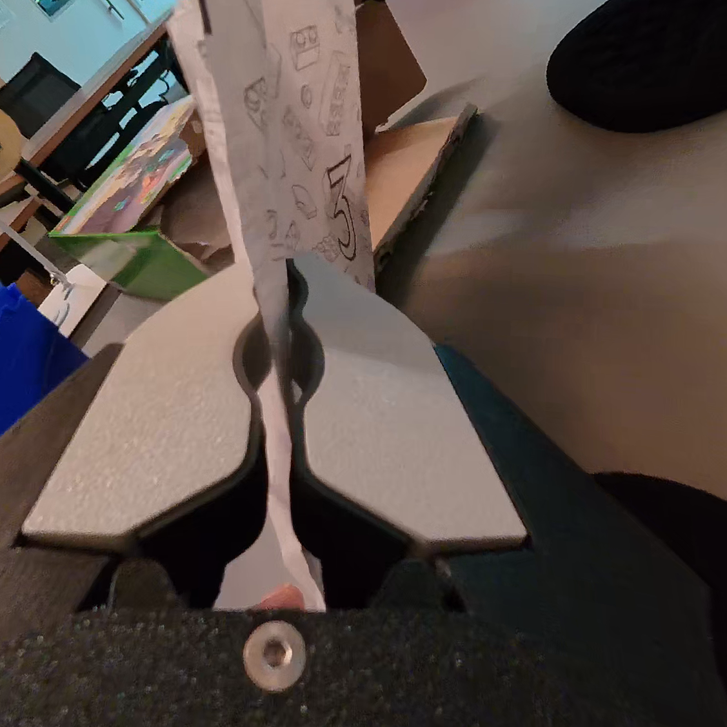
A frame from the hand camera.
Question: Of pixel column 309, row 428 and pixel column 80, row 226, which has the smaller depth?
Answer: Going with pixel column 309, row 428.

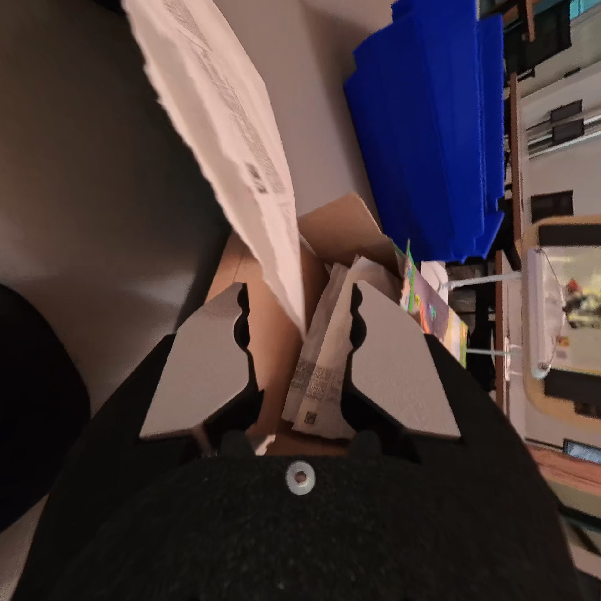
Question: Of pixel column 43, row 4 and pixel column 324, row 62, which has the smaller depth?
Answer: Going with pixel column 43, row 4.

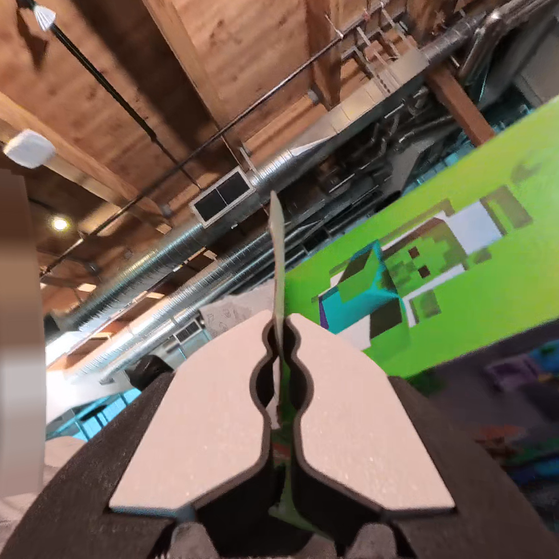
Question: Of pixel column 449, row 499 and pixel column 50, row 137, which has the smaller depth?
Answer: Going with pixel column 449, row 499.

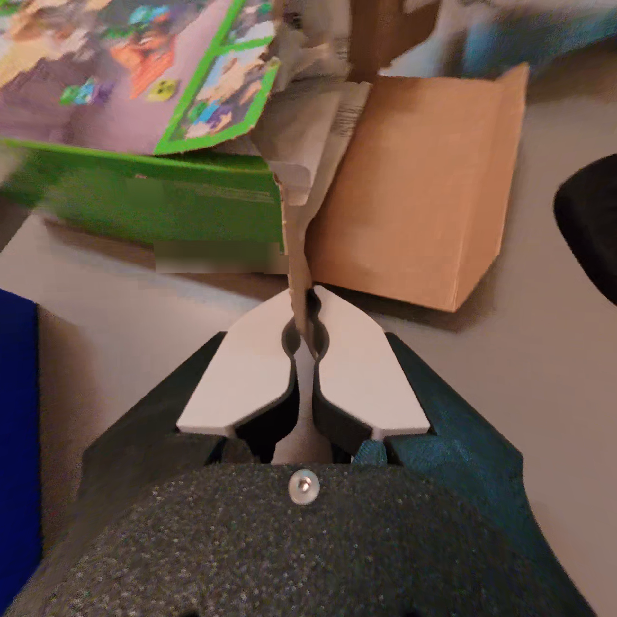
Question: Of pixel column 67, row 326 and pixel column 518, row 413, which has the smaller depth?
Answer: Going with pixel column 518, row 413.

